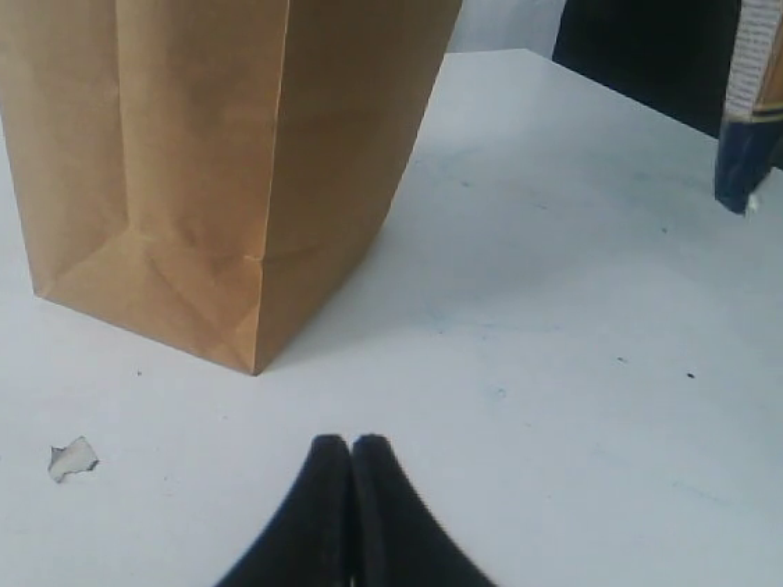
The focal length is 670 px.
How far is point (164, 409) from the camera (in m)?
0.26
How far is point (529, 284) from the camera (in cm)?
36.7
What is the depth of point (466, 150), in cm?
51.4
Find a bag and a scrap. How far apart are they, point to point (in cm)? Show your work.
Bag: at (205, 153), depth: about 23.2 cm
Scrap: at (73, 456), depth: about 24.5 cm
Offset in the image plane: about 11.9 cm
Depth offset = 24.5 - 23.2 = 1.3 cm
Straight-line distance = sqrt(offset in the image plane^2 + depth offset^2) = sqrt(11.9^2 + 1.3^2) = 12.0 cm
